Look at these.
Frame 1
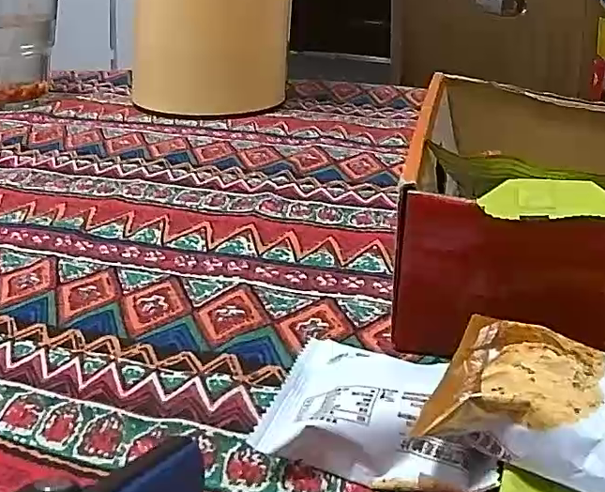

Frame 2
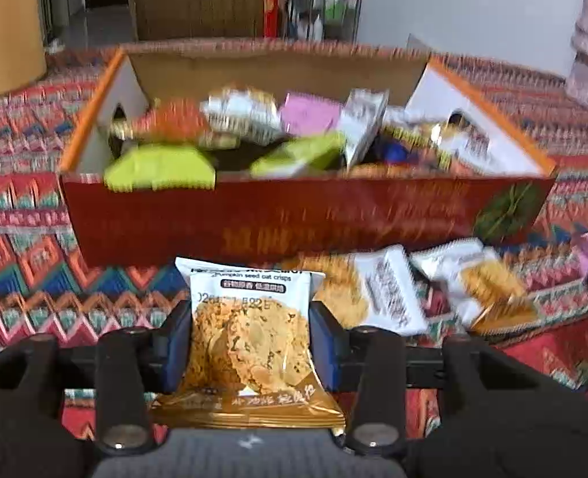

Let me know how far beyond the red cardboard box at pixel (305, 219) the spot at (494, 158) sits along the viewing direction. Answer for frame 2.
Approx. 3.4 inches
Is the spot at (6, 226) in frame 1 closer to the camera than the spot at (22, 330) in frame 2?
Nope
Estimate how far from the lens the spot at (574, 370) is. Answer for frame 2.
Approx. 8.9 inches
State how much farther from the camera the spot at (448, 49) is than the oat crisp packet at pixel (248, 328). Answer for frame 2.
Approx. 45.5 inches
